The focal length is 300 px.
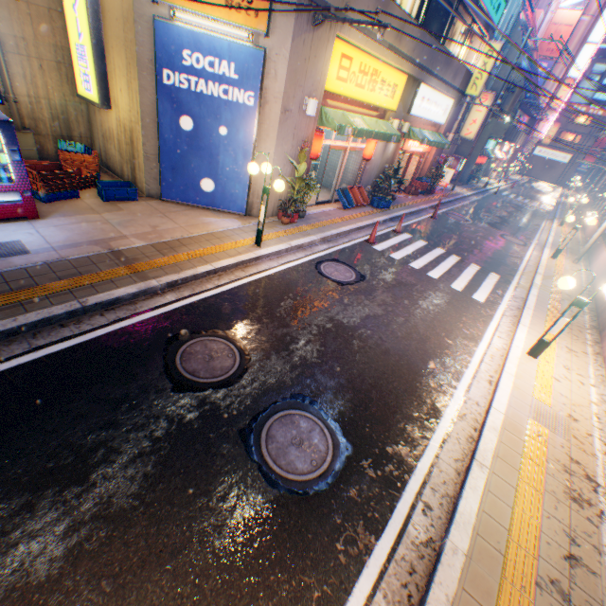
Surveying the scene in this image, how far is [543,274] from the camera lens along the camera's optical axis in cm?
1241

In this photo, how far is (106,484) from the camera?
3428mm

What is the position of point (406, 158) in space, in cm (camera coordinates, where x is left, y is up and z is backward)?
(-685, 954, -2002)

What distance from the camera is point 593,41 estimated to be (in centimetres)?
3662

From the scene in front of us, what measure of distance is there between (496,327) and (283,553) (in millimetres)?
7824

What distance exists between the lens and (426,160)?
19.8 metres

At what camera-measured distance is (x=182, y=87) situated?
797 centimetres

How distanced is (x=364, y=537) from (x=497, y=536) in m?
1.67

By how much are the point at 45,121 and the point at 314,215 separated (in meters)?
9.26

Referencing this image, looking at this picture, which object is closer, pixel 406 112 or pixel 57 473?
pixel 57 473

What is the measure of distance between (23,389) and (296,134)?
9.23m

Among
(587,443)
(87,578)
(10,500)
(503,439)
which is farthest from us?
(587,443)

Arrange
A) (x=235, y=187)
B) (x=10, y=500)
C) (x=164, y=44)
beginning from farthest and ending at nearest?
1. (x=235, y=187)
2. (x=164, y=44)
3. (x=10, y=500)

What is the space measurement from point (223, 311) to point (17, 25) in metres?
10.1

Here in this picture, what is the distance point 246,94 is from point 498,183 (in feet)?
126

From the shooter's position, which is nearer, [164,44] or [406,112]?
[164,44]

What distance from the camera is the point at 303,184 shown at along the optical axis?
33.5 ft

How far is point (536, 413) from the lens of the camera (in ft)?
18.5

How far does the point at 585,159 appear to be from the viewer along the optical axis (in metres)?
57.2

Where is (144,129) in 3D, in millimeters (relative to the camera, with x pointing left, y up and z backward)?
(4515, 4946, -8625)

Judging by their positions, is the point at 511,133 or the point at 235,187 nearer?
the point at 235,187

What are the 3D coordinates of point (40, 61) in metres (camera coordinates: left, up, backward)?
(7.72, 7.11, -8.91)

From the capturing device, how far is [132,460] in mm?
3680
